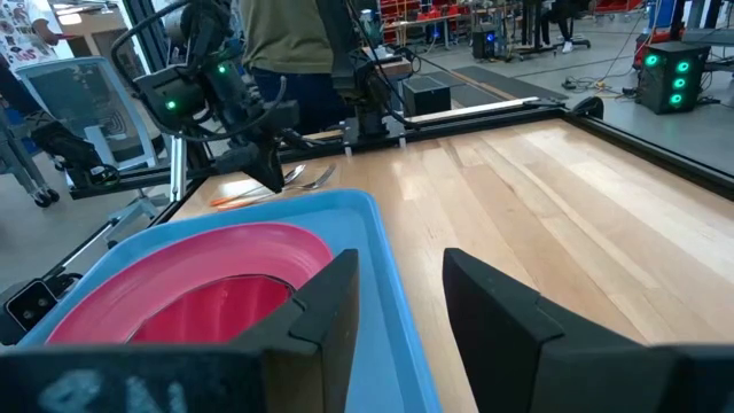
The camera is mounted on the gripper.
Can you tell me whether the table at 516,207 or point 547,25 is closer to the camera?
the table at 516,207
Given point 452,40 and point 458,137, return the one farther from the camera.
point 452,40
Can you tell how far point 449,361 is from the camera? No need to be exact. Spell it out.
twenty-seven centimetres
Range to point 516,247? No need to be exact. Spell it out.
thirty-eight centimetres
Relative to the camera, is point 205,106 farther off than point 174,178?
no
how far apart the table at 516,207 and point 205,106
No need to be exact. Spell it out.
forty-three centimetres
